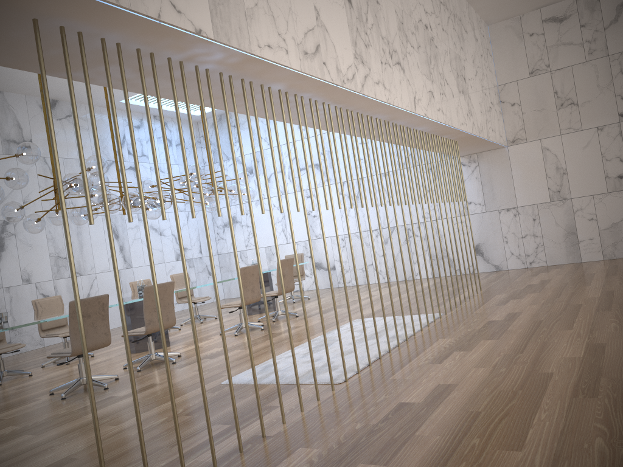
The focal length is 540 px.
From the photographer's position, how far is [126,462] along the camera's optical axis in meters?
3.46

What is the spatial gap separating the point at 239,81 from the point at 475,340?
333cm

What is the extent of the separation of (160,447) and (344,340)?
295 centimetres

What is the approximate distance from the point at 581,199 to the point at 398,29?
6159 millimetres

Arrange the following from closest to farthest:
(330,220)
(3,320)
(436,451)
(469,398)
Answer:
(436,451) < (469,398) < (3,320) < (330,220)

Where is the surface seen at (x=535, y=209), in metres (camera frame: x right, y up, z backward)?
(4.48, 0.48, -10.77)

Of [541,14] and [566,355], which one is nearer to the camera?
[566,355]

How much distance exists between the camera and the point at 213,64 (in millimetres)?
3634

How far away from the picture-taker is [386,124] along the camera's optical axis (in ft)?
20.2

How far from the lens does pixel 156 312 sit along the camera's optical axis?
6.59 metres

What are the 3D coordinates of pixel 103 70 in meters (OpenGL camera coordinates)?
(-1.33, 1.04, -3.44)

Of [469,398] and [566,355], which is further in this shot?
[566,355]

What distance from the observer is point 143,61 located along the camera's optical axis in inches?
134

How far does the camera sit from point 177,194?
14.0m

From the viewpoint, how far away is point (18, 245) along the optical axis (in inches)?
403

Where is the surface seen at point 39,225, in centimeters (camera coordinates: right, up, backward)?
(-374, 10, -743)

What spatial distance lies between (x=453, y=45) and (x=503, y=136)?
310 cm

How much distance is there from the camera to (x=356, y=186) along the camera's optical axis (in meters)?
12.7

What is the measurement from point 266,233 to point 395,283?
3.86 m

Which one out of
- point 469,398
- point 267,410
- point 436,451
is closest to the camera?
point 436,451

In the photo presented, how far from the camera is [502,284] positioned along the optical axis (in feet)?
29.9

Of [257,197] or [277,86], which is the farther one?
[257,197]

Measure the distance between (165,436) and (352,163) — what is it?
963 cm
